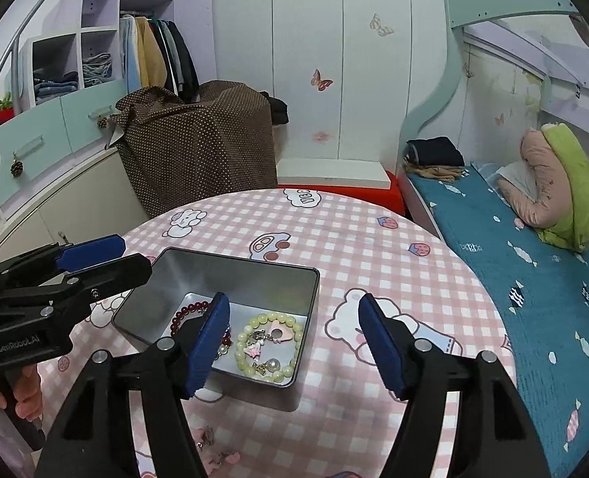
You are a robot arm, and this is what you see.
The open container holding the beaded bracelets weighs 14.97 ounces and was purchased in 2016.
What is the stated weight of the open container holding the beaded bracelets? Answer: 14.97 ounces
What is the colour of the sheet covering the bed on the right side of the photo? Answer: Teal blue
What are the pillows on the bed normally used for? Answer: Supporting the head during rest
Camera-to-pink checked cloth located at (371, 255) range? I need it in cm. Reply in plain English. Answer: Approximately 28.6 cm.
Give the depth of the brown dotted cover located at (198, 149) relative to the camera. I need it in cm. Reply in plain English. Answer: The camera is 69.4 cm from the brown dotted cover located at (198, 149).
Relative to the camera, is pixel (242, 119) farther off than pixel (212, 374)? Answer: yes
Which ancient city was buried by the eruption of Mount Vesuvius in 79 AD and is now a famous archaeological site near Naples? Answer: Pompeii
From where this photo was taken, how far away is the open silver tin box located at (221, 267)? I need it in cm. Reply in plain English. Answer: Around 20.1 cm.
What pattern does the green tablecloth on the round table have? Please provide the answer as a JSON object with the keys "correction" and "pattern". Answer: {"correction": "The tablecloth is pink and white, not green.", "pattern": "checked, with cartoon figures"}
